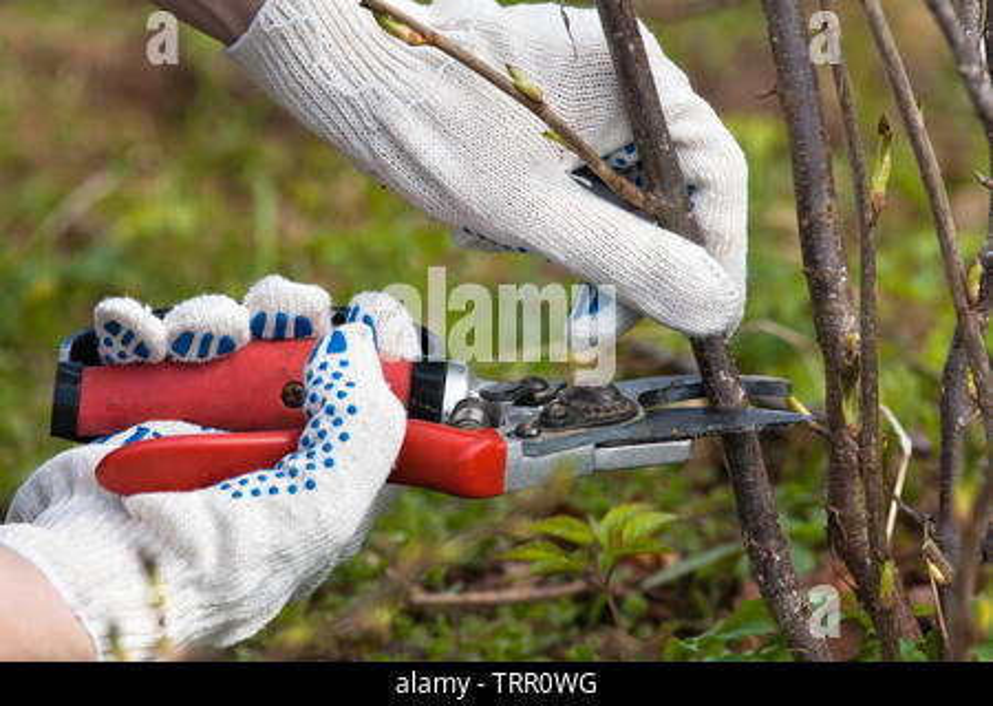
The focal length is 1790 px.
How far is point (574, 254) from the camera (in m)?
0.498
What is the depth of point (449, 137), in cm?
50.8
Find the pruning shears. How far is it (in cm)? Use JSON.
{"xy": [435, 402], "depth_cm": 51.1}
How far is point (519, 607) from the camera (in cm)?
66.2
